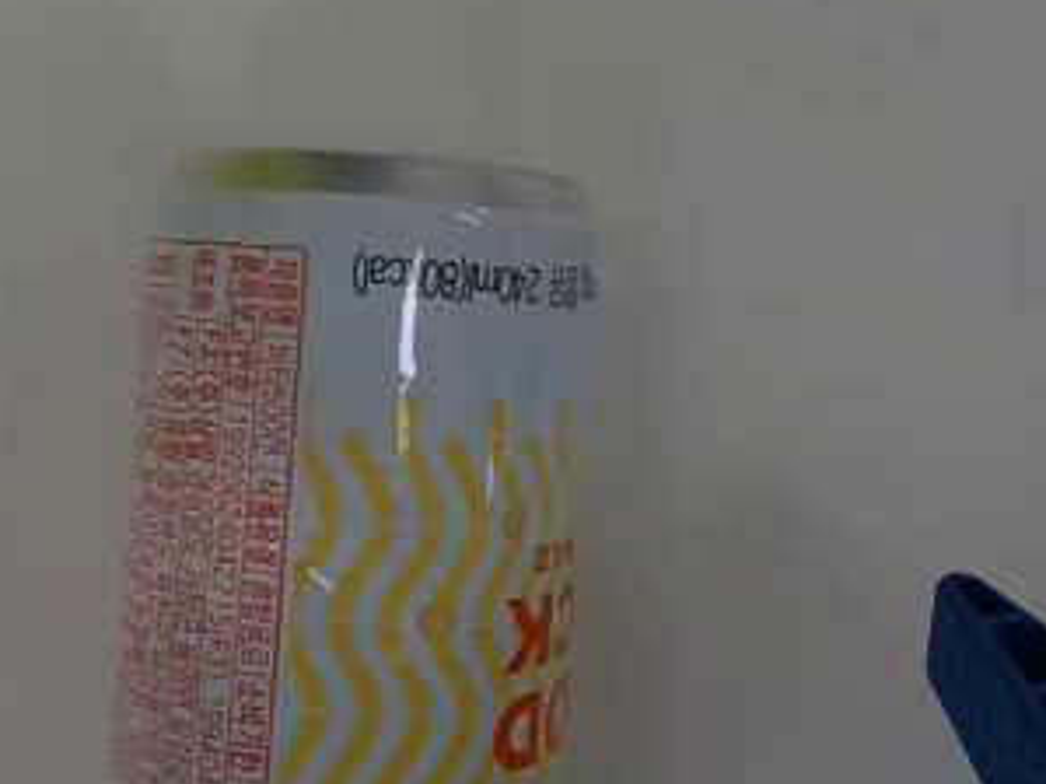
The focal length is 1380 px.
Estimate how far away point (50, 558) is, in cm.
18.8
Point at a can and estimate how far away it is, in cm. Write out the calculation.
Location: (351, 757)
Endpoints: (112, 743), (552, 775)
Size in pixels = sqrt((552 - 112)**2 + (775 - 743)**2) = 441 px
True size ~ 4.8 cm
Depth = focal length * true size / size in pixels = 1380 * 4.8 / 441 = 15.0 cm
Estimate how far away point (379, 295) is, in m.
0.138
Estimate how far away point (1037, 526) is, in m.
0.177
